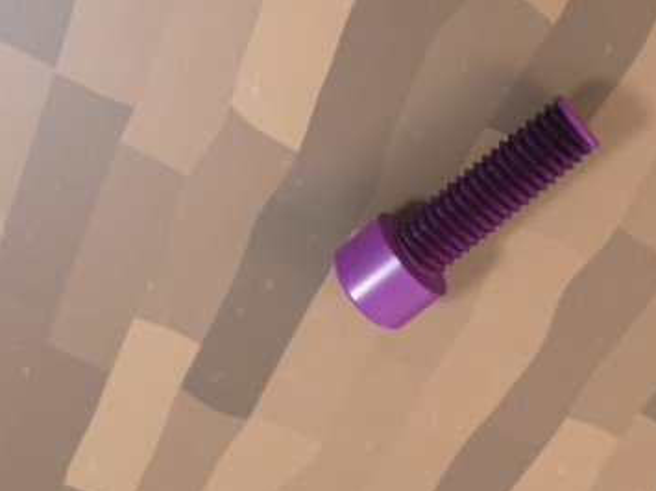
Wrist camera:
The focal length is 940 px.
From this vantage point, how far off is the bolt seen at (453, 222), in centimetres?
26.9 centimetres.
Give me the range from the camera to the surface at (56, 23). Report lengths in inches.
11.1 inches.
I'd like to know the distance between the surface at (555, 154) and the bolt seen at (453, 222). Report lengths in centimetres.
3.5 centimetres.
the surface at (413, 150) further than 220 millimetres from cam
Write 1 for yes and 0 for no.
1
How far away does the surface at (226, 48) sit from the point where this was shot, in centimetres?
28.0 centimetres.
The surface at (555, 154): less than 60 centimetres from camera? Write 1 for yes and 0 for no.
1
